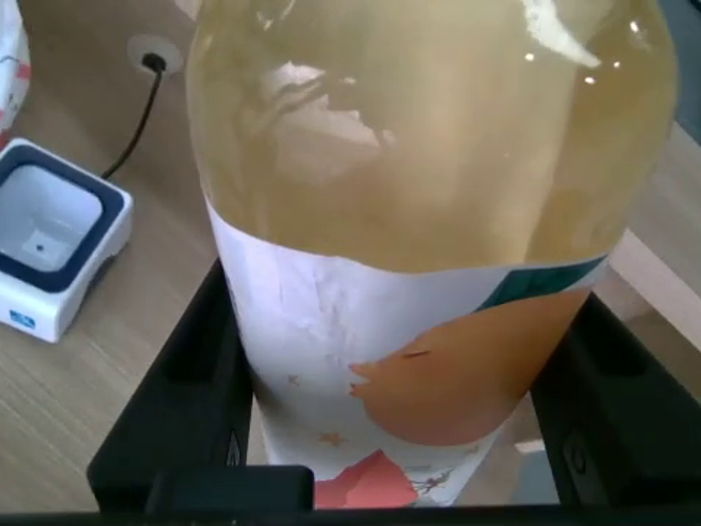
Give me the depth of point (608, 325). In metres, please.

Close to 0.088 m.

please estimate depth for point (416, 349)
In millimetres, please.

It's about 71 mm away.

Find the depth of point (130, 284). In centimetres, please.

Roughly 40.0 cm from the viewpoint.

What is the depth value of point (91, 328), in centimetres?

I'd estimate 37.0 cm.

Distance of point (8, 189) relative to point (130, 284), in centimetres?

Around 11.5 cm, point to point.

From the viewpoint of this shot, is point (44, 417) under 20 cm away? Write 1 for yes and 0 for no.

0

